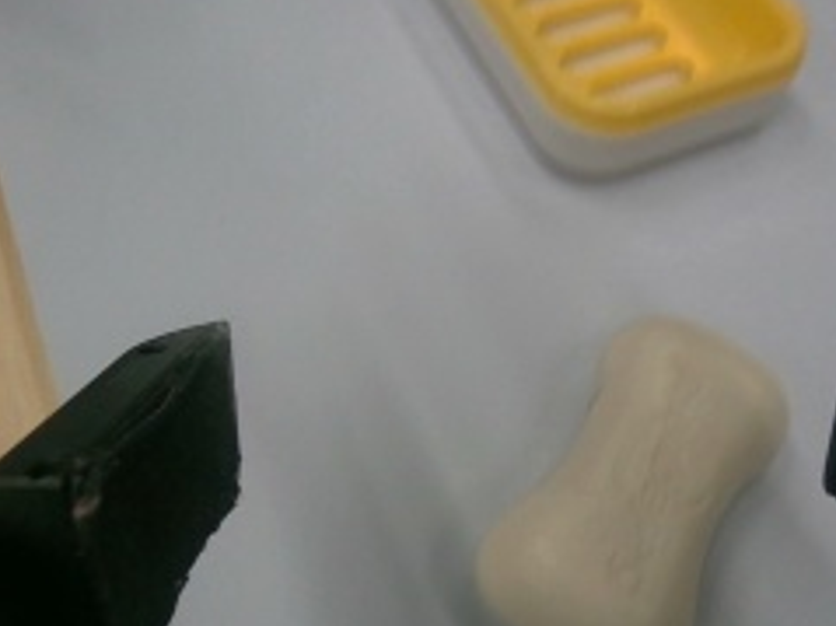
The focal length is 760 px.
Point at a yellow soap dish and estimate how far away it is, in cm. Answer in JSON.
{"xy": [634, 29], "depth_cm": 27.3}
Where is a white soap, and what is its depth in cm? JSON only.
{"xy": [596, 550], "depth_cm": 16.9}
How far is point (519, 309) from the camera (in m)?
0.231
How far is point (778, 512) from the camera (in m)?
0.207
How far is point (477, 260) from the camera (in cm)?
23.8
